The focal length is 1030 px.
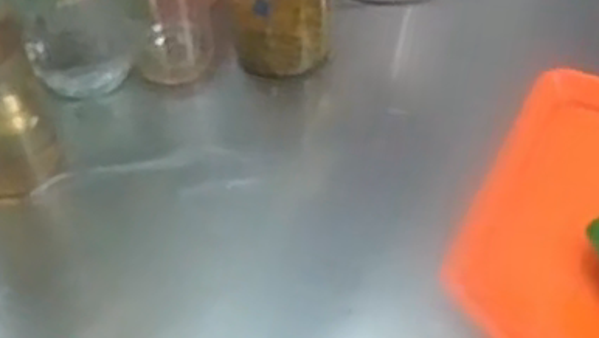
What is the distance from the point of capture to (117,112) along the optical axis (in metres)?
0.85

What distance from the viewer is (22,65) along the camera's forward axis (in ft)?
2.33

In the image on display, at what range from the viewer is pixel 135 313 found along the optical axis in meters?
1.03

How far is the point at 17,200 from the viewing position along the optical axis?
77.0 centimetres

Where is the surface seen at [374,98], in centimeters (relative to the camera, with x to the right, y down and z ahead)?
(7.5, -7.0, 102.9)

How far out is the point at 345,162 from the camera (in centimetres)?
103.3

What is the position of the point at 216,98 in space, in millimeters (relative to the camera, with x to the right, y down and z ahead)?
(-70, -59, 864)

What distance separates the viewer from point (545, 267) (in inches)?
21.66

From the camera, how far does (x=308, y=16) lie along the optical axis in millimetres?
803

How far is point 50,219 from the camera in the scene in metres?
0.78

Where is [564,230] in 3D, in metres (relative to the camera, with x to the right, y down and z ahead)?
(0.143, 0.033, 0.558)

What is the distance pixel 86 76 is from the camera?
2.714ft
